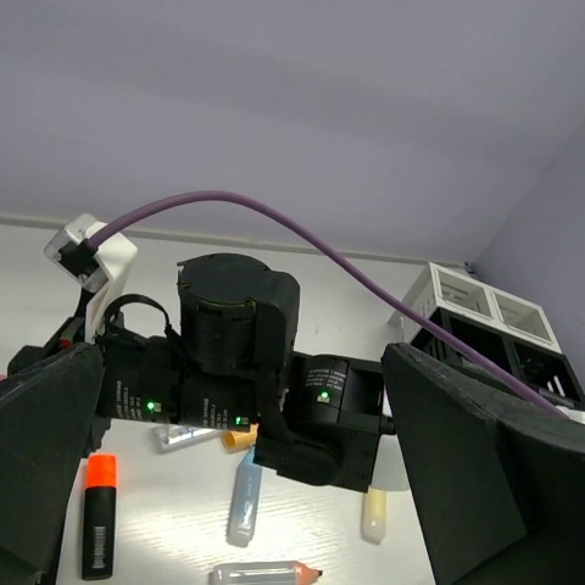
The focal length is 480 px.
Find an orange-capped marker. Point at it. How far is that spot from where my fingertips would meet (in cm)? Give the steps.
Where the fingertips would meet: pixel (240, 351), depth ≈ 14.9 cm
Orange-capped marker: pixel (102, 466), depth ≈ 43.6 cm
Forward = object depth − fingertip depth = 43.6 − 14.9 = 28.7 cm
Right of the fingertips ≈ -13.8 cm
Down from the fingertips ≈ 13.7 cm
Distance = √(forward² + right² + down²) = √(28.7² + (-13.8)² + 13.7²) = 34.7 cm
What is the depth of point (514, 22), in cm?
71.1
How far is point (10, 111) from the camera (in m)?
0.606
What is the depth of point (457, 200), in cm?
94.2
